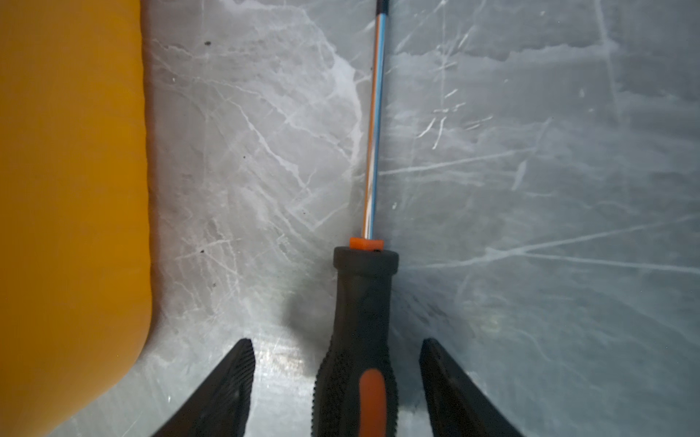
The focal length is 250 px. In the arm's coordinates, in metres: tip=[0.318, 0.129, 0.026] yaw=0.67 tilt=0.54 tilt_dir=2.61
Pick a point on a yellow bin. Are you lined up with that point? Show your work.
Yellow bin: pixel (74, 193)
Spot straight below the gripper: (341, 352)
Offset right in the image ≈ -0.091 m
Offset up in the image ≈ 0.057 m
Image right, in the arm's axes = (cos(yaw), sin(yaw)) = (cos(0.67), sin(0.67)) = (0.784, 0.621)
Image up, in the arm's axes = (-sin(yaw), cos(yaw)) = (-0.621, 0.784)
Move = offset right · image right + offset up · image up = -0.091 · (0.784, 0.621) + 0.057 · (-0.621, 0.784) = (-0.107, -0.012) m
New position = tip + move = (0.318, 0.129) + (-0.107, -0.012) = (0.211, 0.117) m
Length of the move = √((-0.107)² + (-0.012)²) = 0.108 m
Lined up (within 0.02 m)? 0.108 ≥ 0.02, so no
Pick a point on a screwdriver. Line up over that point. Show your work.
Screwdriver: pixel (356, 399)
Spot straight below the gripper: (341, 352)
Offset right in the image ≈ 0.007 m
Offset up in the image ≈ -0.008 m
Image right, in the arm's axes = (cos(yaw), sin(yaw)) = (cos(0.67), sin(0.67)) = (0.784, 0.621)
Image up, in the arm's axes = (-sin(yaw), cos(yaw)) = (-0.621, 0.784)
Move = offset right · image right + offset up · image up = 0.007 · (0.784, 0.621) + (-0.008) · (-0.621, 0.784) = (0.010, -0.002) m
New position = tip + move = (0.318, 0.129) + (0.010, -0.002) = (0.328, 0.127) m
Length of the move = √(0.010² + (-0.002)²) = 0.010 m
Lined up before moving (within 0.02 m)? 0.010 < 0.02, so yes
